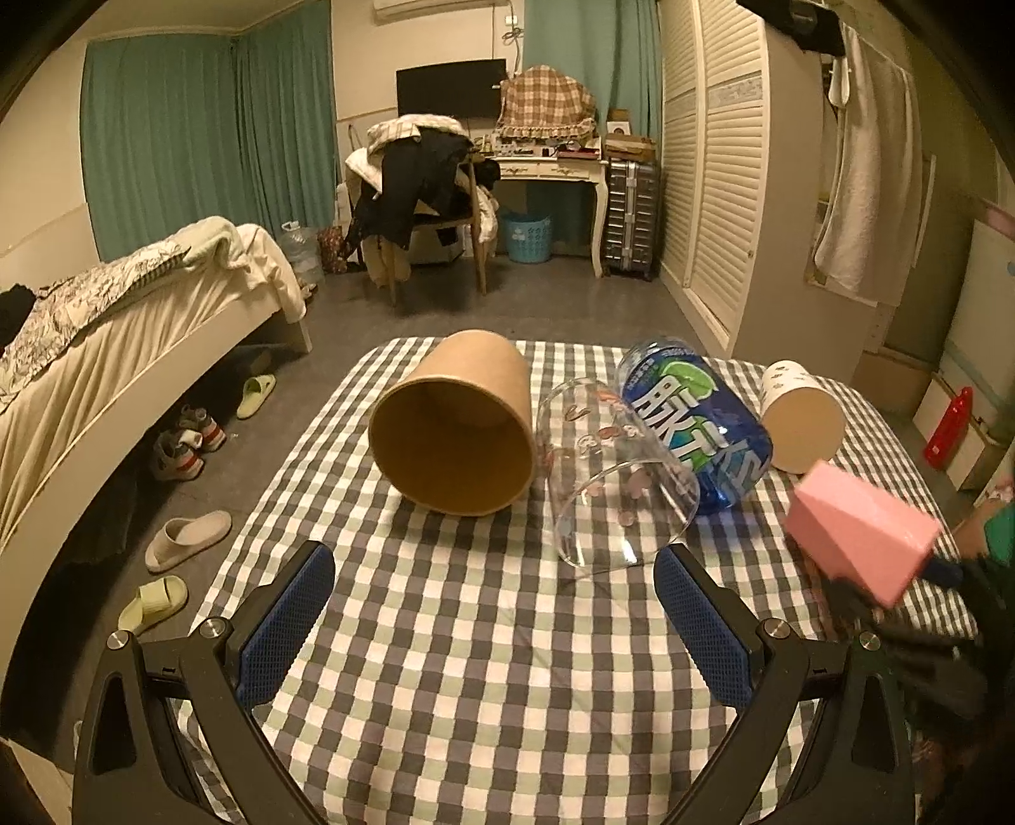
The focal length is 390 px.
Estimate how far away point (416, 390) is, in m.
0.242
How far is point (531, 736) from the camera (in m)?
0.127
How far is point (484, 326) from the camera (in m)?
1.639
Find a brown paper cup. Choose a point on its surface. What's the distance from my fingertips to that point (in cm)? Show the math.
Where the fingertips would meet: pixel (492, 535), depth ≈ 13.1 cm
Brown paper cup: pixel (452, 442), depth ≈ 26.2 cm
Forward = object depth - fingertip depth = 26.2 - 13.1 = 13.1 cm
Right of the fingertips ≈ -2.7 cm
Down from the fingertips ≈ -2.9 cm
Total distance = sqrt(forward^2 + right^2 + down^2) = sqrt(13.1^2 + (-2.7)^2 + (-2.9)^2) = 13.7 cm
